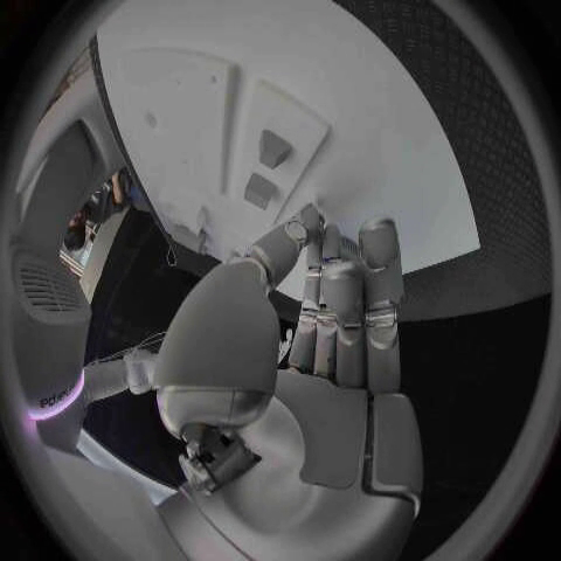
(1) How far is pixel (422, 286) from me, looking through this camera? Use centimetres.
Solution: 18.3 centimetres.
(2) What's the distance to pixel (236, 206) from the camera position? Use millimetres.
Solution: 173 millimetres.
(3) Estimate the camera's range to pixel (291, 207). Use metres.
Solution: 0.156 metres.
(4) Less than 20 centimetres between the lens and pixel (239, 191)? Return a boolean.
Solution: True
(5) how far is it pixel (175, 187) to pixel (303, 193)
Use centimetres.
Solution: 16.4 centimetres.
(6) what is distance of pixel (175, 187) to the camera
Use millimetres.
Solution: 167 millimetres.
